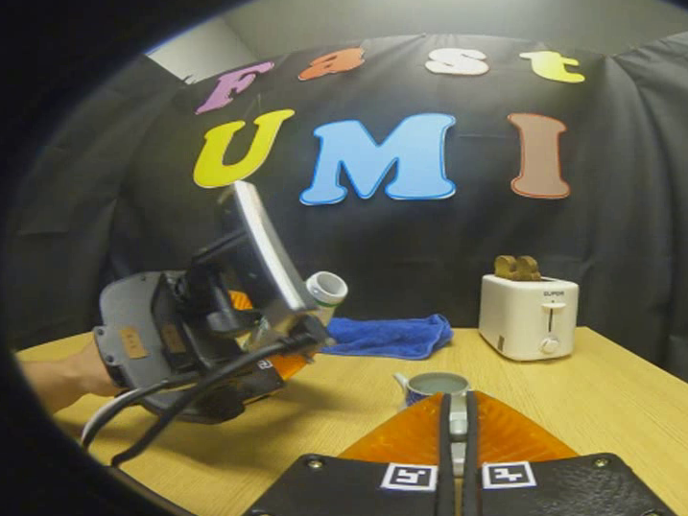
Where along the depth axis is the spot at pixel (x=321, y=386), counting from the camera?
357 mm
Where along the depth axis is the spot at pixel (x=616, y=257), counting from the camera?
451 mm
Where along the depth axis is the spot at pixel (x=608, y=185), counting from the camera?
460 mm
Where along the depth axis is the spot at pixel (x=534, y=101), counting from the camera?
529 mm
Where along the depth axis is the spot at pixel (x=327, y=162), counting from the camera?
684 mm
